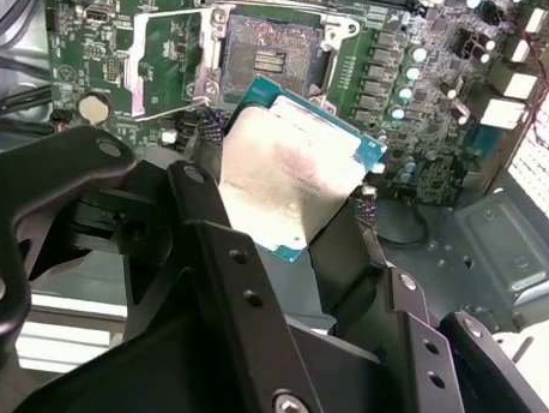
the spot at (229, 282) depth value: 3.1 inches
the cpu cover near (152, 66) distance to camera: 12.2 inches
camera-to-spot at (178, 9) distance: 11.4 inches
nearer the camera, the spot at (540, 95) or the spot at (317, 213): the spot at (317, 213)
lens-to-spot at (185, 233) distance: 3.6 inches
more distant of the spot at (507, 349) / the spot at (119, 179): the spot at (507, 349)
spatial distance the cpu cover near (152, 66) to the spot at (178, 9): 1.6 inches
